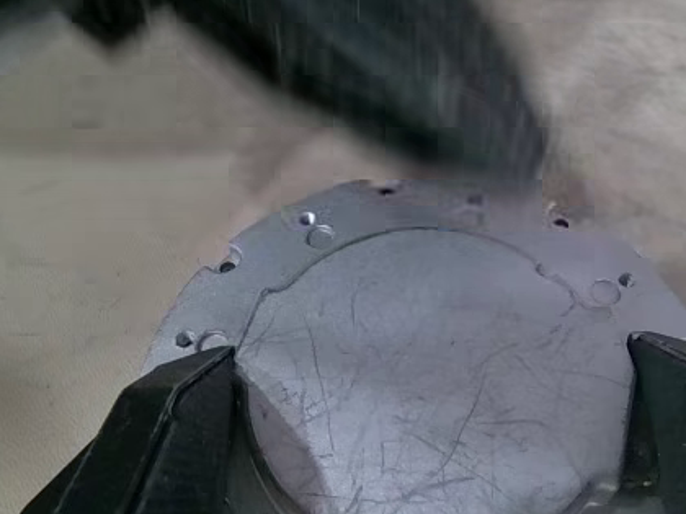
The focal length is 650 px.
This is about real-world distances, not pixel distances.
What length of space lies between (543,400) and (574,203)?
0.080 m

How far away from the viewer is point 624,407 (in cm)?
9.1

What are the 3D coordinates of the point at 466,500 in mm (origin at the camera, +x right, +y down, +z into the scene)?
(17, 33, 85)

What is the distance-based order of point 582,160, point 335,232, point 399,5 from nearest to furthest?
point 399,5 → point 335,232 → point 582,160

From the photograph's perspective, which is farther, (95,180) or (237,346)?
(95,180)

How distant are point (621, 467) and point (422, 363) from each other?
0.104 ft

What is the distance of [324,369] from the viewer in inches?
3.79

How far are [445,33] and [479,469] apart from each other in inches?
2.27

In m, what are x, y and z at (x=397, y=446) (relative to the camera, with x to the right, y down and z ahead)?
(0.008, 0.027, 0.089)

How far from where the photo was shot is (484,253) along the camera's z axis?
10.7 centimetres

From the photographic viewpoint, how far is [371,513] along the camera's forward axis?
8.5cm

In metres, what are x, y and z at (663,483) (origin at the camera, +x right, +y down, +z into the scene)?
(0.045, 0.031, 0.085)

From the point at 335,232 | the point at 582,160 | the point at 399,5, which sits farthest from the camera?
the point at 582,160

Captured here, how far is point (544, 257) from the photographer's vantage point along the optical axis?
0.108 m

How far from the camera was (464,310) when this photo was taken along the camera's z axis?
10.1 cm

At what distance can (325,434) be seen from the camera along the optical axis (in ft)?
0.298

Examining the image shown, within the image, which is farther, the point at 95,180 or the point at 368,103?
the point at 95,180

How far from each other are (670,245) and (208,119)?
4.85 inches

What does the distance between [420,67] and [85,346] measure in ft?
0.342

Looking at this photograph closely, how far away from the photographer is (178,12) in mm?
104

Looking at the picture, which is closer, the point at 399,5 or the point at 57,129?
the point at 399,5

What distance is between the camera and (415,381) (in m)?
0.094
